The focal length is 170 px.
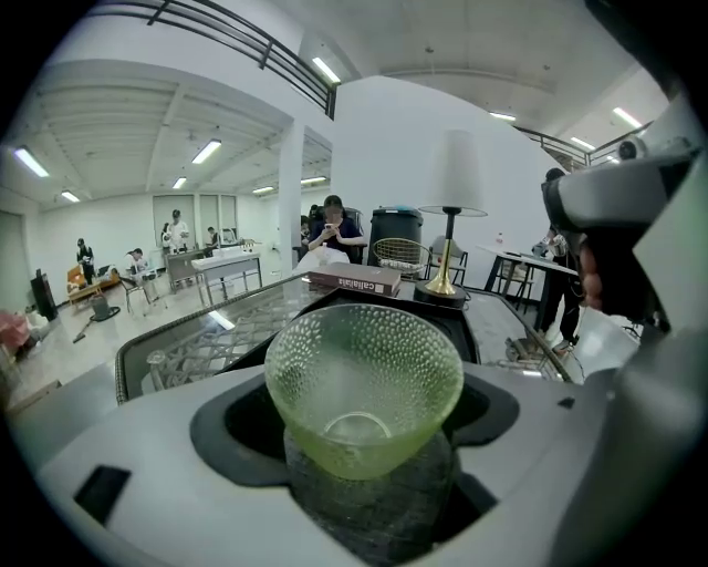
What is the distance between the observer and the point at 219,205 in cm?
463.0

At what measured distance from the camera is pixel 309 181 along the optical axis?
181.06 inches

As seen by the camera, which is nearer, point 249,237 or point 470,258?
point 470,258

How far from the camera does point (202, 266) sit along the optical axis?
1.292 metres

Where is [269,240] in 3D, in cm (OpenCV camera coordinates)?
(-361.2, -173.3, 631.9)

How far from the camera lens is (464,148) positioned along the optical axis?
0.247 meters

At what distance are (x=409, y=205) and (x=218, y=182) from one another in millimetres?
5932

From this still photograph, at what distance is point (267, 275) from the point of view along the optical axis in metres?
3.591

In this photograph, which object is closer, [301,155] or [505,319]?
[505,319]

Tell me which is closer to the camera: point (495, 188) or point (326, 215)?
point (326, 215)

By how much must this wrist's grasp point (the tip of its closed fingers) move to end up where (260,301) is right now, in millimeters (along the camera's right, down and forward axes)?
(-224, -11, 233)

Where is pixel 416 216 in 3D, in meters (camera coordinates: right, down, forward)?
(0.640, -0.719, 1.686)

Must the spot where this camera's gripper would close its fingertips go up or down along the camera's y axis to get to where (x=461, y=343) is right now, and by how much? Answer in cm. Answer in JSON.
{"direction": "down", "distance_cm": 2.7}

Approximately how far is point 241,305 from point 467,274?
2.742 meters

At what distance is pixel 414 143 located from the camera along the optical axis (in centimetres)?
198.1

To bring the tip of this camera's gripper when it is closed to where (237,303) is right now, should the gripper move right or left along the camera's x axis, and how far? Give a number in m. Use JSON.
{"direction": "left", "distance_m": 0.270}

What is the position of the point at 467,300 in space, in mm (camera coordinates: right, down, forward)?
(290, 47, 394)

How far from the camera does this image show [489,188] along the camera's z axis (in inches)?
71.41

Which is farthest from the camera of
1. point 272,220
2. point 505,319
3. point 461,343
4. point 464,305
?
point 272,220

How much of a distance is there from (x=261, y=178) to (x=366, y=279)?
6165 mm

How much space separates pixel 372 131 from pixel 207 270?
9.781ft

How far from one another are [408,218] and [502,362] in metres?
1.722

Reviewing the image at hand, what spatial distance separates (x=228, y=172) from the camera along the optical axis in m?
3.484

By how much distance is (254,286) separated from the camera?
2.411m

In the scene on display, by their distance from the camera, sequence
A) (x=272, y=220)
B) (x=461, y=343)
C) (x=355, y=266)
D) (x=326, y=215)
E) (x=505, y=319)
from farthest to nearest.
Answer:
(x=272, y=220) → (x=326, y=215) → (x=355, y=266) → (x=505, y=319) → (x=461, y=343)

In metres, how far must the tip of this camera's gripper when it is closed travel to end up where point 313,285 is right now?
0.373

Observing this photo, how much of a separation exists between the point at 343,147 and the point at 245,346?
10.569 ft
